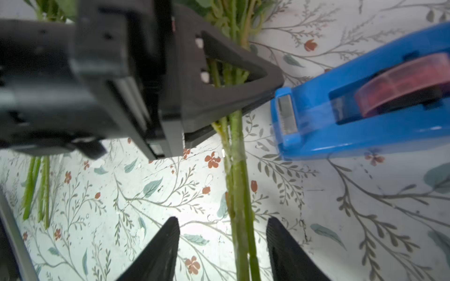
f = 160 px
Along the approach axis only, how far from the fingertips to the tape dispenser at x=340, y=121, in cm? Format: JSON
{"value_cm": 3.3}

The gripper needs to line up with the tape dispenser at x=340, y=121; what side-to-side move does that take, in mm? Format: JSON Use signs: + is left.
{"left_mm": -75}

